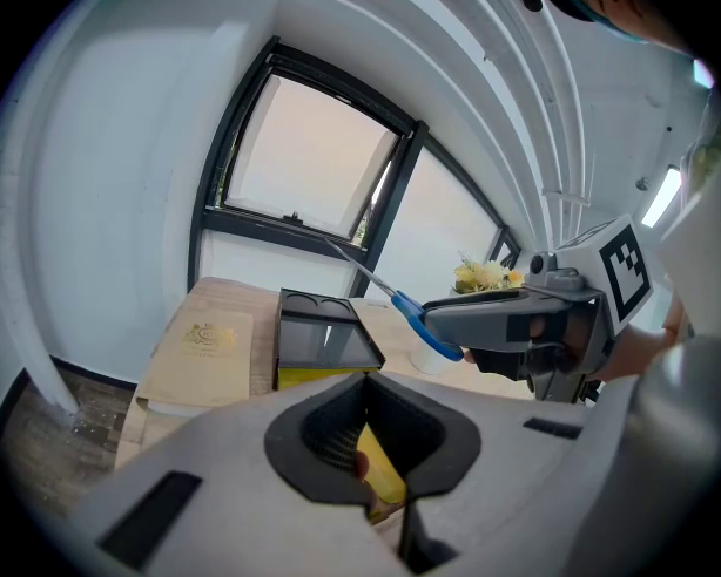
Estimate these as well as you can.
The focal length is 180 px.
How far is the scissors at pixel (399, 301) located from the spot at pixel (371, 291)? about 108.5 cm
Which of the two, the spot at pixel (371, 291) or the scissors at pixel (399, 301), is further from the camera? the spot at pixel (371, 291)
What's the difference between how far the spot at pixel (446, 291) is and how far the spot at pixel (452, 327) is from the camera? about 166.1 cm
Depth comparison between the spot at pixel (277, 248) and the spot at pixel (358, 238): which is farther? the spot at pixel (358, 238)
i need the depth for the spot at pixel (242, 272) about 83.5 cm
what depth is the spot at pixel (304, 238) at about 87.2 cm
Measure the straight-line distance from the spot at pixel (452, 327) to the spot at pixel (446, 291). about 186.7 cm
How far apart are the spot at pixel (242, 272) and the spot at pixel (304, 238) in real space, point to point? about 38.0 cm
